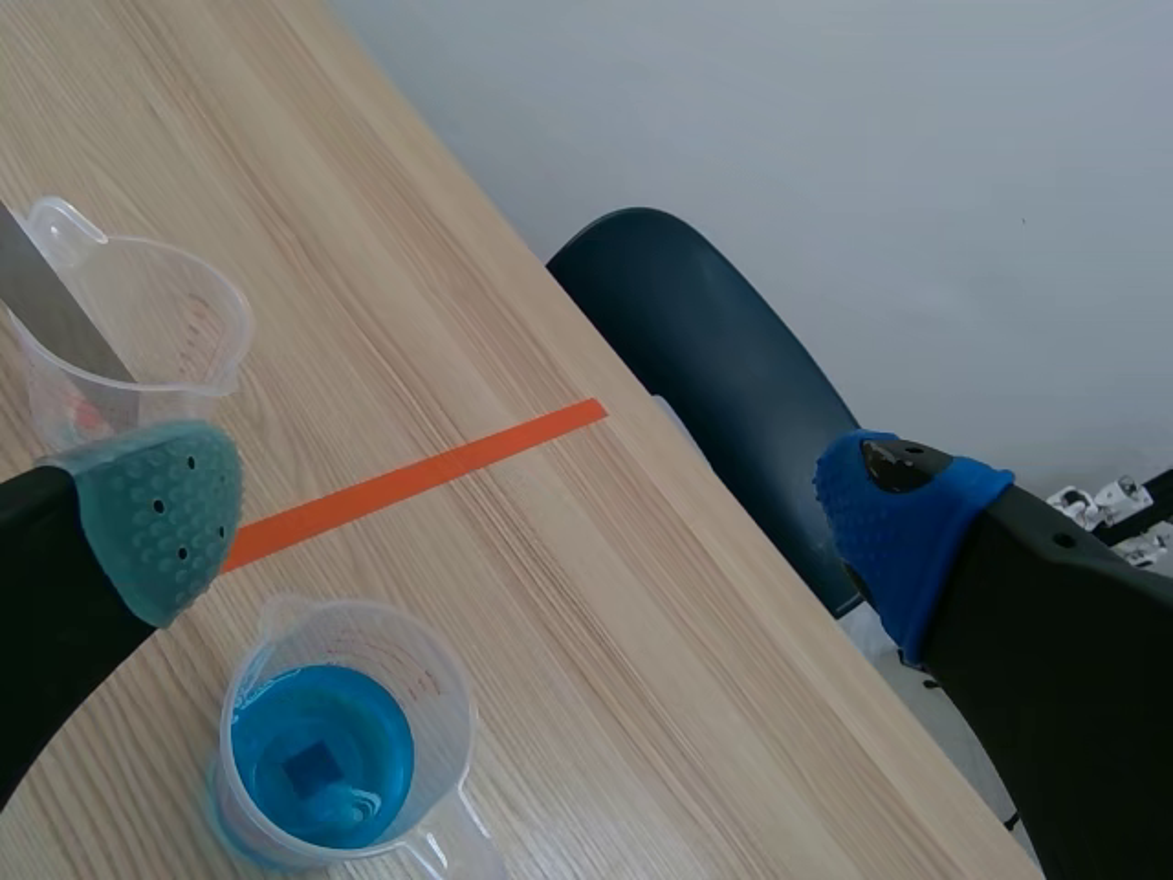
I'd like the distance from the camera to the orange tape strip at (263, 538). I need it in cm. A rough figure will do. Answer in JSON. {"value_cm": 38}
